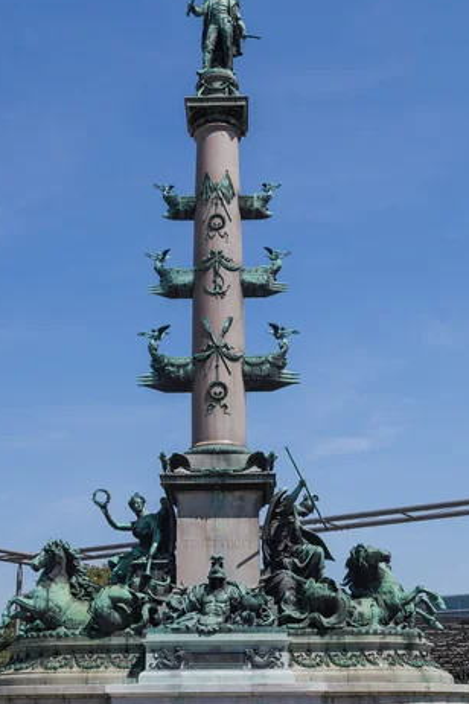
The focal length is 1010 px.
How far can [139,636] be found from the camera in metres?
21.9

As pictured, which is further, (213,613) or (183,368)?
(183,368)

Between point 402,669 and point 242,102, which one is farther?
point 242,102

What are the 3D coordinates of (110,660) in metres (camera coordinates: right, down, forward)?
(-2.66, 6.62, 21.73)

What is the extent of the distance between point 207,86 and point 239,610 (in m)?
15.5

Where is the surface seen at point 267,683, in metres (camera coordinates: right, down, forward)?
(0.65, 6.57, 20.13)

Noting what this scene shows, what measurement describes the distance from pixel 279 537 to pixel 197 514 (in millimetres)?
2117

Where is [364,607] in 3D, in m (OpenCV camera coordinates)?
(2.95, 5.77, 22.99)

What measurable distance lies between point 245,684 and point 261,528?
6.06 metres

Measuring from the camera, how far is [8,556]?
154ft

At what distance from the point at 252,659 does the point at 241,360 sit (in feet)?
27.2

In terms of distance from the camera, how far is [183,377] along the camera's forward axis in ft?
86.6

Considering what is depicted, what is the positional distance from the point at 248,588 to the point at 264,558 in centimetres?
241

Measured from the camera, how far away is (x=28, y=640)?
22.6 m

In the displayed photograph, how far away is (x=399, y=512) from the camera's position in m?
40.9

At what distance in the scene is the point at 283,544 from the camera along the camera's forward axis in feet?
80.9

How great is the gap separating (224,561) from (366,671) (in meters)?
4.37

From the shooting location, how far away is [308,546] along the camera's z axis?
953 inches

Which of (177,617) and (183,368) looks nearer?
(177,617)

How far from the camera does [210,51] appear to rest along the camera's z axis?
1196 inches

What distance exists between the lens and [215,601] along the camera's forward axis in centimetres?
2161
